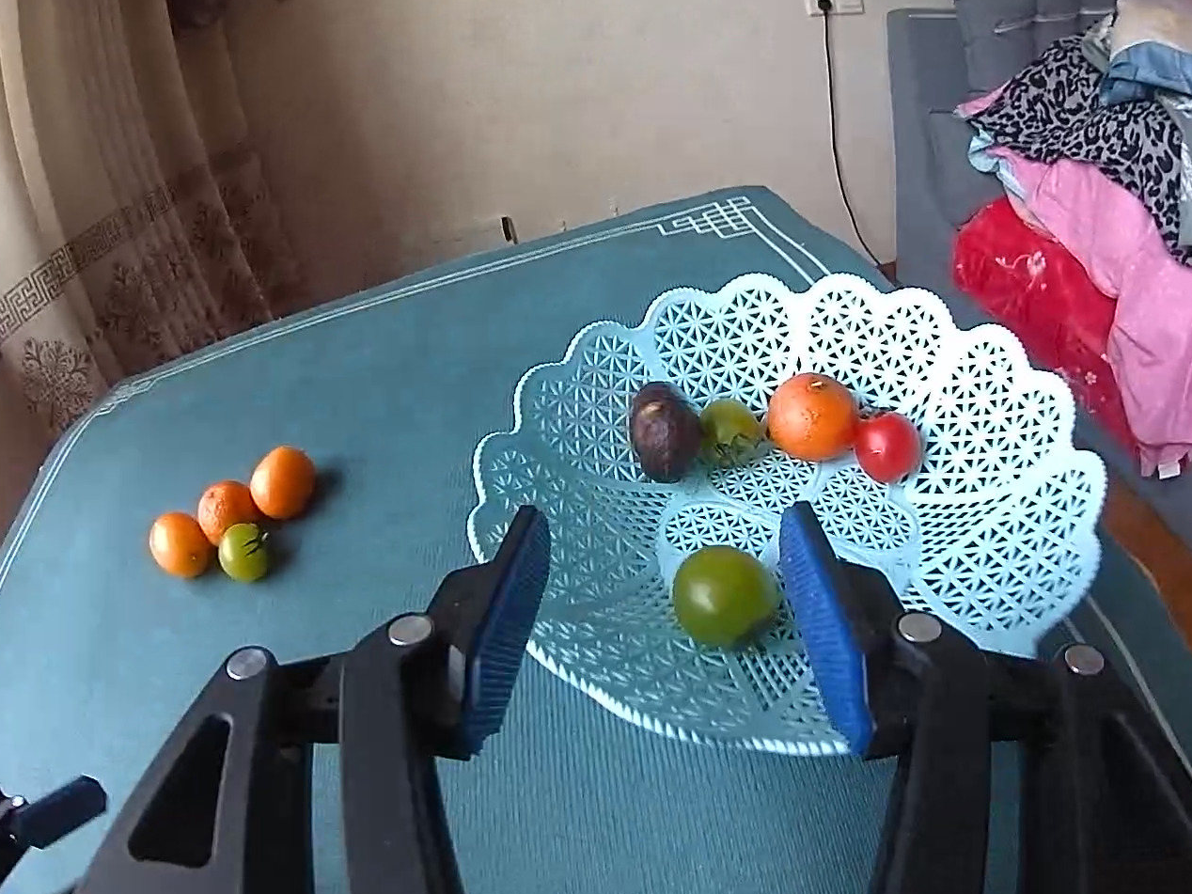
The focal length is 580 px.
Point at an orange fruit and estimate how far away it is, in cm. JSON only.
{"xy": [813, 416], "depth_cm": 22.9}
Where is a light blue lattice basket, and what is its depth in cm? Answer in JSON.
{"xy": [986, 540], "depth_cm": 18.1}
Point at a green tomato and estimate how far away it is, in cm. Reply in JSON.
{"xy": [244, 544], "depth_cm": 22.3}
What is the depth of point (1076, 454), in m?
0.16
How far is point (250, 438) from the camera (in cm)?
32.8
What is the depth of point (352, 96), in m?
1.14
